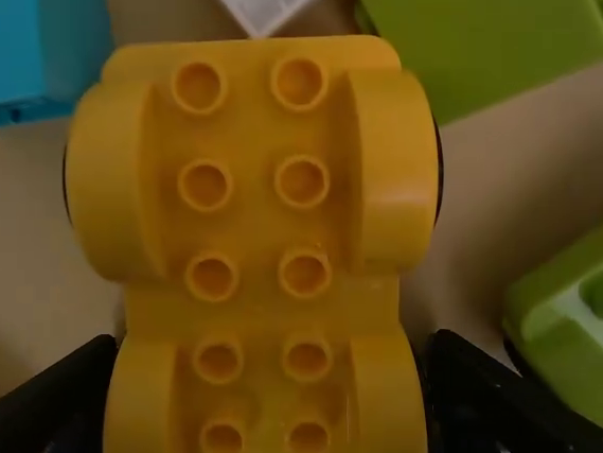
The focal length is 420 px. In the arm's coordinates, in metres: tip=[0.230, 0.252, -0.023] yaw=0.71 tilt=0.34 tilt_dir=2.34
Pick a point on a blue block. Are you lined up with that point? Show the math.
Blue block: at (17, 29)
Spot straight below the gripper: (275, 355)
Gap right in the picture ≈ -0.039 m
Gap up in the picture ≈ 0.065 m
Picture right, in the arm's axes = (cos(yaw), sin(yaw)) = (cos(0.71), sin(0.71)) = (0.758, 0.652)
Picture up, in the arm's axes = (-sin(yaw), cos(yaw)) = (-0.652, 0.758)
Move = gap right × picture right + gap up × picture up = -0.039 × (0.758, 0.652) + 0.065 × (-0.652, 0.758) = (-0.072, 0.024) m
New position = tip + move = (0.230, 0.252) + (-0.072, 0.024) = (0.158, 0.276) m
Length of the move = √((-0.072)² + 0.024²) = 0.076 m
Lined up (within 0.02 m)? 0.076 ≥ 0.02, so no
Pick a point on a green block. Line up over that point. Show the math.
Green block: at (489, 23)
Spot straight below the gripper: (275, 355)
Gap right in the picture ≈ 0.036 m
Gap up in the picture ≈ 0.067 m
Picture right, in the arm's axes = (cos(yaw), sin(yaw)) = (cos(0.71), sin(0.71)) = (0.758, 0.652)
Picture up, in the arm's axes = (-sin(yaw), cos(yaw)) = (-0.652, 0.758)
Move = gap right × picture right + gap up × picture up = 0.036 × (0.758, 0.652) + 0.067 × (-0.652, 0.758) = (-0.016, 0.074) m
New position = tip + move = (0.230, 0.252) + (-0.016, 0.074) = (0.214, 0.326) m
Length of the move = √((-0.016)² + 0.074²) = 0.076 m
Lined up before the move (within 0.02 m)? 0.076 ≥ 0.02, so no
